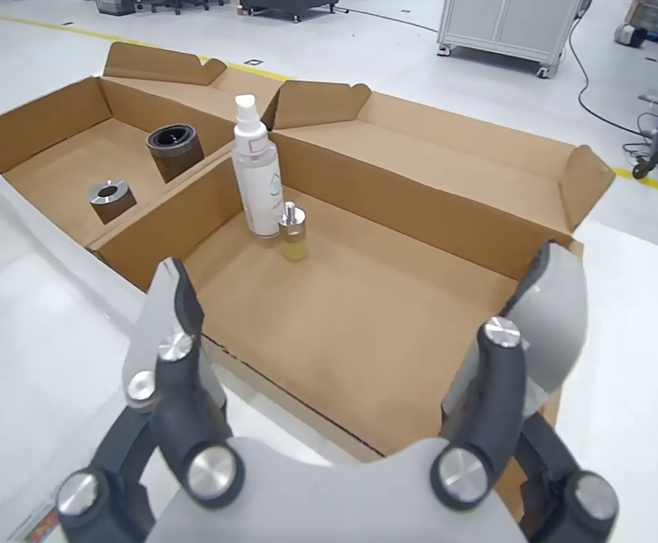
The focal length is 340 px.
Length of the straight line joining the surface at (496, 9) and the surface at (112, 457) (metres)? About 3.283 metres.
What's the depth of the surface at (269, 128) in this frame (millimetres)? About 374 millimetres.
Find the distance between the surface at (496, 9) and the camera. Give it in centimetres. About 226.2 centimetres.
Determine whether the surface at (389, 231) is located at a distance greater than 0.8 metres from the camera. No.
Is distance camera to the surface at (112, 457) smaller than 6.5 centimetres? No.
